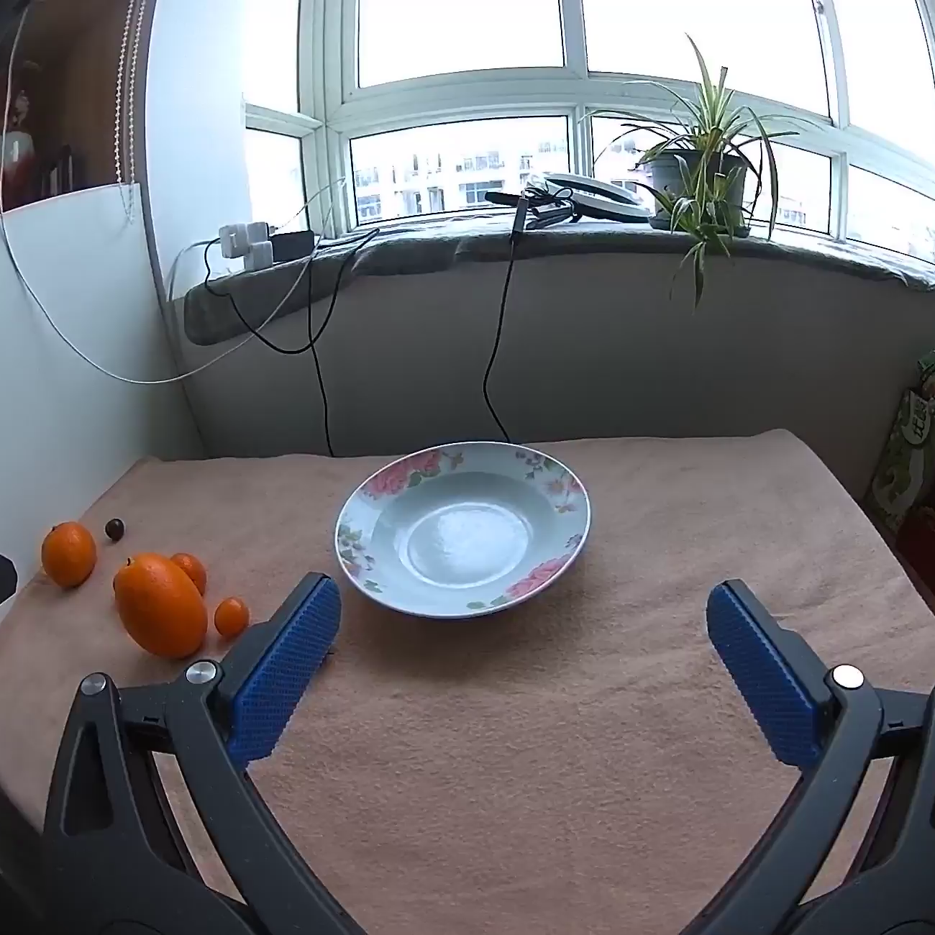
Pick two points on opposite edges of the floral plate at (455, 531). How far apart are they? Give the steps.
Actual span ≈ 17.4 cm
Edge pixels: (344, 569), (584, 489)
Span in the image = √((584 - 344)² + (569 - 489)²) = 253 px
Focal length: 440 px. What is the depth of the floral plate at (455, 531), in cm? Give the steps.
Depth = focal length · actual span / span in the image = 440 · 17.4 / 253 = 30.3 cm
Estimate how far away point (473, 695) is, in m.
0.21
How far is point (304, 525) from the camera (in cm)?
34.2
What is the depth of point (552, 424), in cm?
57.3
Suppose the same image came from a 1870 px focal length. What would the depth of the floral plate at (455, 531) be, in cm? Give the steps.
Depth = focal length · actual span / span in the image = 1870 · 17.4 / 253 = 128.6 cm
